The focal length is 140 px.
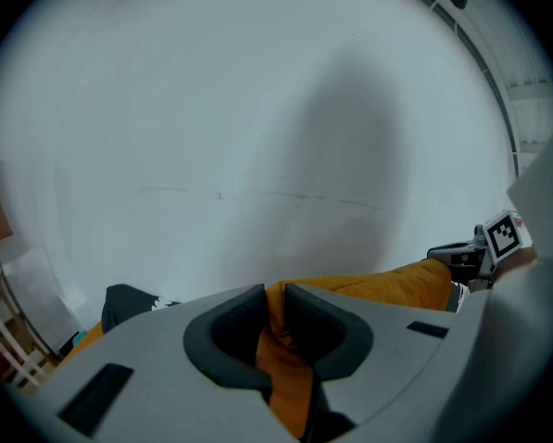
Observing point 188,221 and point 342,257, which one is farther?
point 342,257

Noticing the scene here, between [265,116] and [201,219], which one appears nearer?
[265,116]

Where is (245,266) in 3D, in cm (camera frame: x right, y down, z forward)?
(-6.5, 9.3, 27.8)

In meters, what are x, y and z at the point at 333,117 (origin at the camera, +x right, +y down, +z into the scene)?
(0.107, -0.195, 0.214)

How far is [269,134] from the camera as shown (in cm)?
21.7

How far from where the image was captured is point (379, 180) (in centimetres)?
24.9

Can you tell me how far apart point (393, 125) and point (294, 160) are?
0.26 m

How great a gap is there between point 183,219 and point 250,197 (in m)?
0.14

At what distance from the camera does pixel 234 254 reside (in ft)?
0.88

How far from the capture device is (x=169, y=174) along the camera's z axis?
21.9cm

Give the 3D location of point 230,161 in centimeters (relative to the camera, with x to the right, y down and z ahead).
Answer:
(-8.0, -10.3, 22.4)

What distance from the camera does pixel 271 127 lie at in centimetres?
21.4

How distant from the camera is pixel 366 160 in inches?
9.35

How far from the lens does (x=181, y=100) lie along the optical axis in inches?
7.32

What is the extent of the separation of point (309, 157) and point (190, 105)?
9.72 inches

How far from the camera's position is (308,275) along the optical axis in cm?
29.5

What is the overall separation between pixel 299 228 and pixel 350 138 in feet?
0.66

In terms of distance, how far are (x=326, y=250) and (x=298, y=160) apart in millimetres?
187

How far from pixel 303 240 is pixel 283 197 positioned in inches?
3.63

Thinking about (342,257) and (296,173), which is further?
(342,257)

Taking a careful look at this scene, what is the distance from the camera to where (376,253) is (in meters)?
0.30
